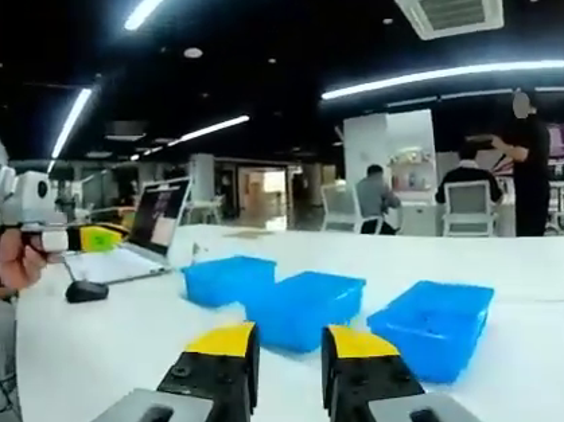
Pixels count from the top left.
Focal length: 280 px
The camera is separated from the spot at pixel (500, 7) by 1.363 meters.
Straight-line distance, the spot at pixel (288, 358) to the spot at pixel (205, 192): 4.386 meters.
Between the spot at pixel (271, 343) and the spot at pixel (247, 335), the one more in the foreground is the spot at pixel (247, 335).
Of the spot at pixel (225, 395) and the spot at pixel (205, 192), the shallower in depth is the spot at pixel (225, 395).
